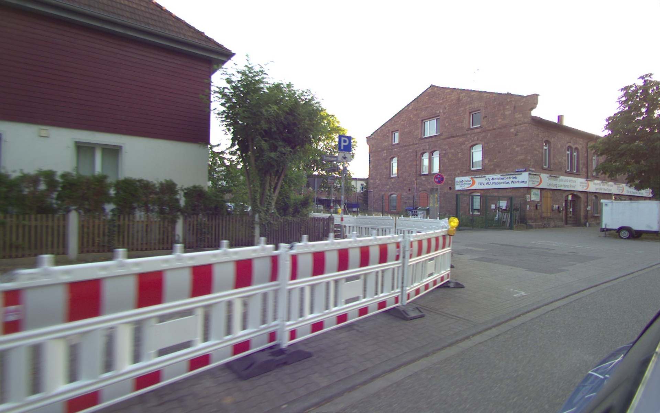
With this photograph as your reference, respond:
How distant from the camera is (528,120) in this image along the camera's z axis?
79.2ft

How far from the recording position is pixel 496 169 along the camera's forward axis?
26.2 m

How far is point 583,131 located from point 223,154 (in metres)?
31.2

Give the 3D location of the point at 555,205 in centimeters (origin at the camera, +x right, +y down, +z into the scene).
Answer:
(1744, 23, 2592)

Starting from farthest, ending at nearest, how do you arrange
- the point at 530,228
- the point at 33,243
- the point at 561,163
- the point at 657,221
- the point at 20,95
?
the point at 561,163, the point at 530,228, the point at 657,221, the point at 20,95, the point at 33,243

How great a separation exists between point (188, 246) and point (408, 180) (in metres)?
27.8

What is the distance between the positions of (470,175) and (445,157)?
3.20 m

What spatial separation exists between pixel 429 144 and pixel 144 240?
27998 millimetres

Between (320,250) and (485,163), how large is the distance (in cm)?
2263

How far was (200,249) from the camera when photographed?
362 inches

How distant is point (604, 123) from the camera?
22447mm

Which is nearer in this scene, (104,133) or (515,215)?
(104,133)

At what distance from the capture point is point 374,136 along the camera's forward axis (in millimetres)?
38435

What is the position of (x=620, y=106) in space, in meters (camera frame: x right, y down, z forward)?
(17.57, -5.50, 20.34)

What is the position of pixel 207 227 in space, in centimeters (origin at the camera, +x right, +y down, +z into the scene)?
(-324, 66, 932)

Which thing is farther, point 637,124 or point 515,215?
point 515,215

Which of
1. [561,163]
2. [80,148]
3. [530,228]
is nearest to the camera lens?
[80,148]

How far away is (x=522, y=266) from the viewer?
8816 mm

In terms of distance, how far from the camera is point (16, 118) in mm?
8226

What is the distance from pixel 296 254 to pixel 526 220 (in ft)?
67.3

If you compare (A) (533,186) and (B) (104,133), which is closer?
(B) (104,133)

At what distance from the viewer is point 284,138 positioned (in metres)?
10.7

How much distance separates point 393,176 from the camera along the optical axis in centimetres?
3578
